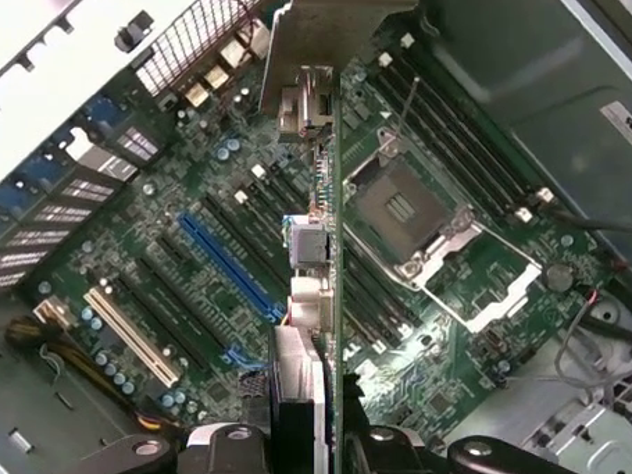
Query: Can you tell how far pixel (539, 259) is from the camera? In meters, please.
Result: about 0.406 m
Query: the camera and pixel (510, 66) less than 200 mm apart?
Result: no
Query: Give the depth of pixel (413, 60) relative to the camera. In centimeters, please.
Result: about 39.0 cm
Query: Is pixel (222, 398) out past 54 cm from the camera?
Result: no
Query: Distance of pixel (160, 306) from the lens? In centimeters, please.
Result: about 37.5 cm
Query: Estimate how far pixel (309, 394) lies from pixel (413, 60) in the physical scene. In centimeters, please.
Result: about 31.6 cm
